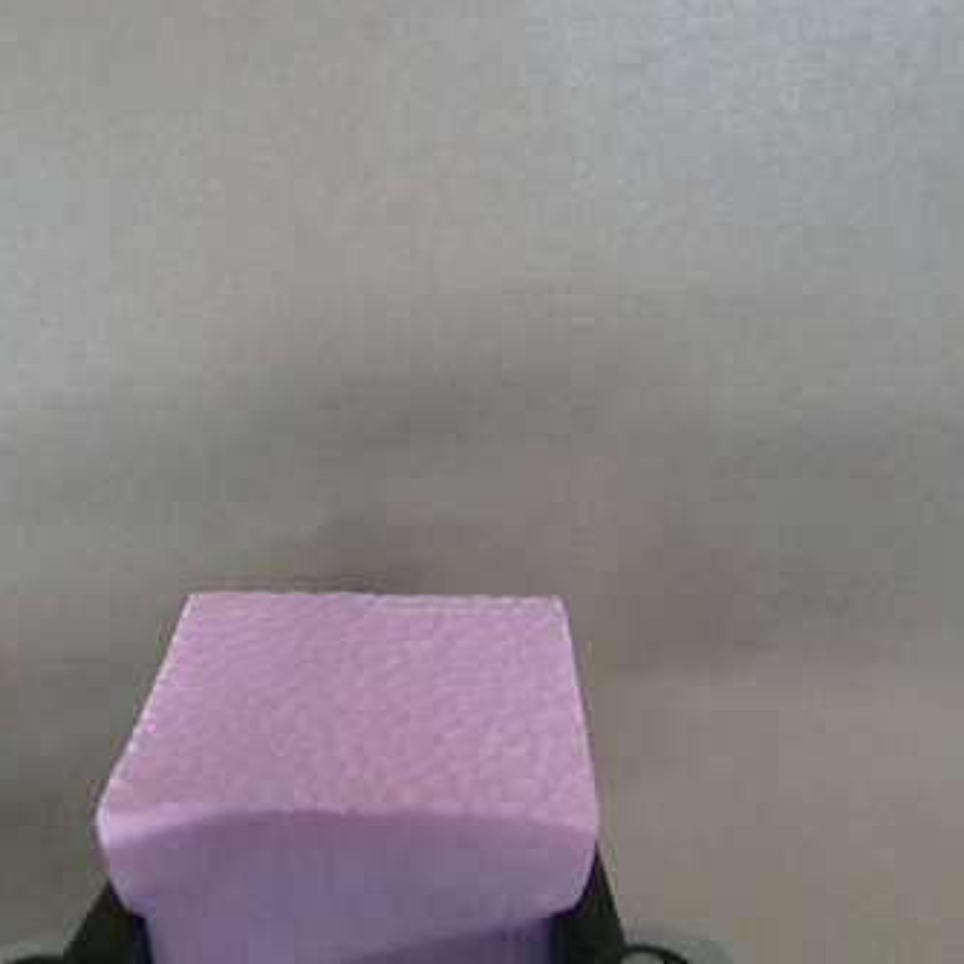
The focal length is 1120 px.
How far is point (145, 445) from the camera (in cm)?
28.7
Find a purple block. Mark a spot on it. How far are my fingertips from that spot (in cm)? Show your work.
Where the fingertips would meet: pixel (366, 867), depth ~ 16.4 cm
Purple block: pixel (353, 818), depth ~ 11.8 cm
Ahead = object depth - fingertip depth = 11.8 - 16.4 = -4.6 cm
Right of the fingertips ~ 0.2 cm
Down from the fingertips ~ -2.2 cm
Total distance = sqrt(ahead**2 + right**2 + down**2) = sqrt((-4.6)**2 + 0.2**2 + (-2.2)**2) = 5.1 cm
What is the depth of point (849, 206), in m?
0.248
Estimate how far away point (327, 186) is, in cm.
26.4
